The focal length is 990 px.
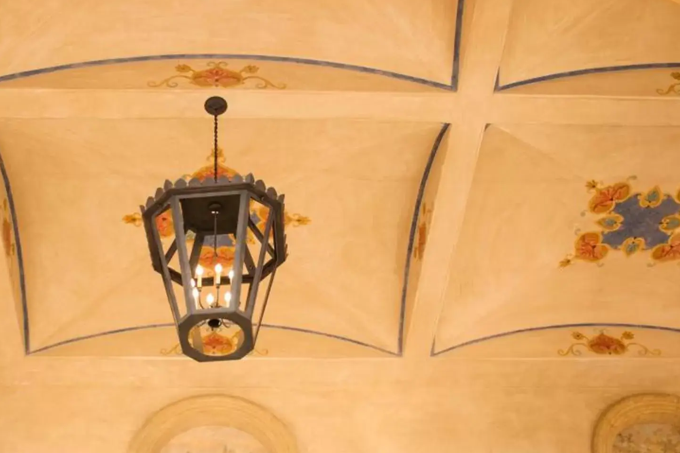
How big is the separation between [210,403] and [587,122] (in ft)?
12.6

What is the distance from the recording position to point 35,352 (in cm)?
840

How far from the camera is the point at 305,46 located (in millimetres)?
7131

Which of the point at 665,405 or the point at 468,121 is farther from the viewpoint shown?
the point at 665,405

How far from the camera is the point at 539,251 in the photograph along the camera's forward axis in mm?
8650

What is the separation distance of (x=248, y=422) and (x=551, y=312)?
281cm

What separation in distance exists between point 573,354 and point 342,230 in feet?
7.69

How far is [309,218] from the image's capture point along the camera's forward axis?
8417mm

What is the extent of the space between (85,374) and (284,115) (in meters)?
3.00

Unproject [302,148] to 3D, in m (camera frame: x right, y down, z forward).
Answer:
(-0.30, -0.61, 7.87)

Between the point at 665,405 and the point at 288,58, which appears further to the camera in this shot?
the point at 665,405

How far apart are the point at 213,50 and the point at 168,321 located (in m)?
2.65

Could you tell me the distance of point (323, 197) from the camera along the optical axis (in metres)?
8.30

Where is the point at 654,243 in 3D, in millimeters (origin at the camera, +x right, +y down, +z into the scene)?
(2627, 150, 8758)

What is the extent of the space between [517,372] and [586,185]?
1.81m

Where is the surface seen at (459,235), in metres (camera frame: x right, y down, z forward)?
(0.97, 0.08, 8.37)

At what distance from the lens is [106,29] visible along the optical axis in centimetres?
686

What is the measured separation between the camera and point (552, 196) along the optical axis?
8.32 meters

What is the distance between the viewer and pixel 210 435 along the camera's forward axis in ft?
28.0

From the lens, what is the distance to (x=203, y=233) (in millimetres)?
4661
